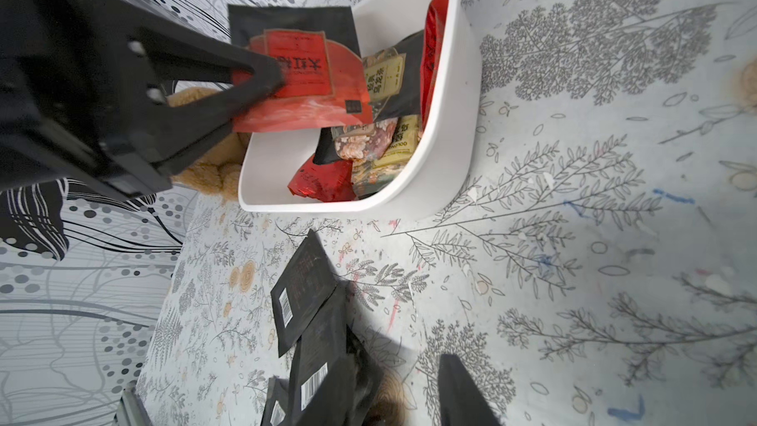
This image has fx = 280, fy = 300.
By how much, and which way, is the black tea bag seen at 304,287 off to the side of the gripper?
left by 3.5 inches

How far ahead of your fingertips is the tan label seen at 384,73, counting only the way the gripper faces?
7.3 inches

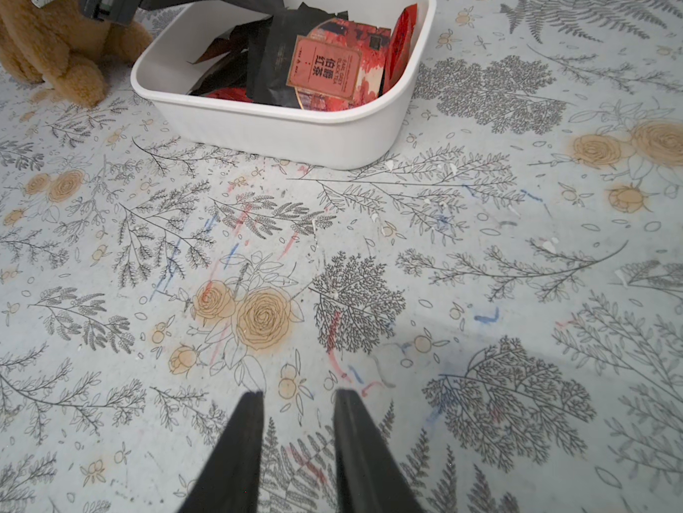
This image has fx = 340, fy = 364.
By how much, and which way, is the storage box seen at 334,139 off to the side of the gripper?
right by 0.9 inches

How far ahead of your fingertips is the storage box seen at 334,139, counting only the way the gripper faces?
6.6 inches

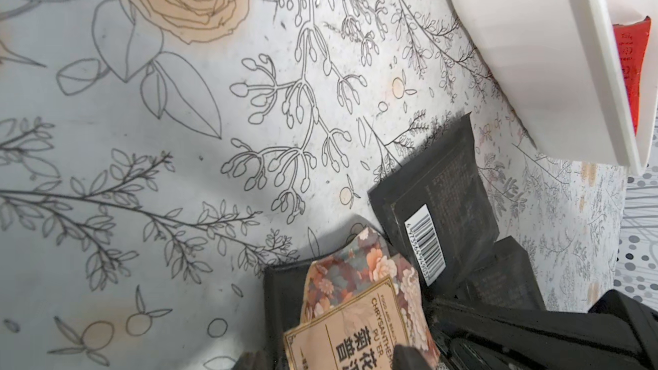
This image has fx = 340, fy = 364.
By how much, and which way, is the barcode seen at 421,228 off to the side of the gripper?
right by 1.8 inches

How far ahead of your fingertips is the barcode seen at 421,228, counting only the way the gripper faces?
2.8 inches

